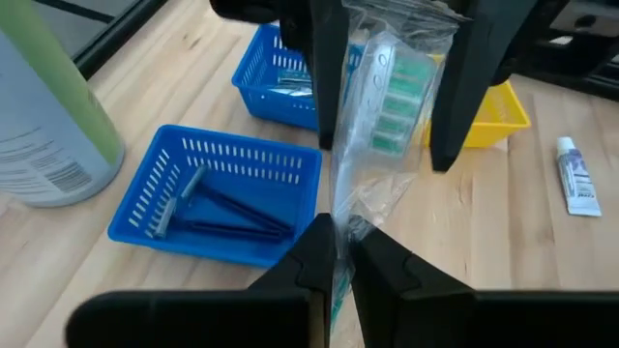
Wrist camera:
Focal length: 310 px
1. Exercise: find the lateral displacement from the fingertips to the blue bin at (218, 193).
10 centimetres to the left, approximately.
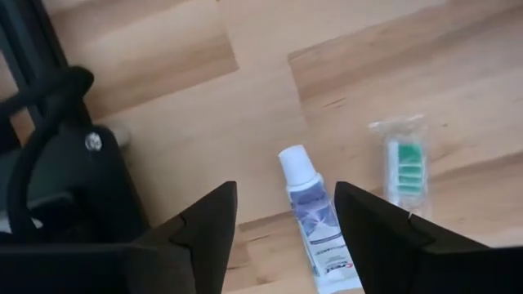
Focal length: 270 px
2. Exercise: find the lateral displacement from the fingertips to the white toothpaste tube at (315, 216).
2 centimetres to the right, approximately.
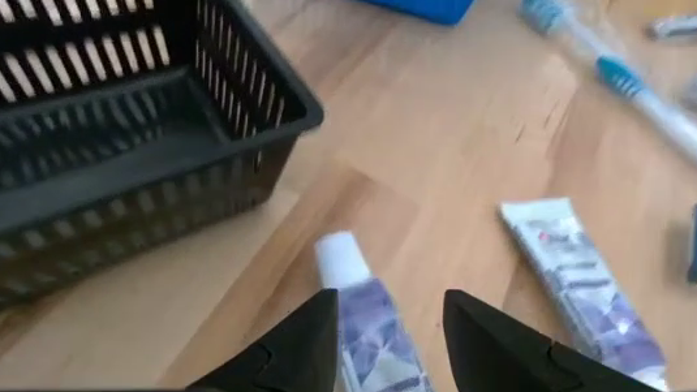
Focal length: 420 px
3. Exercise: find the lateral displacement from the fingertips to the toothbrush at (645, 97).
16 centimetres to the right, approximately.
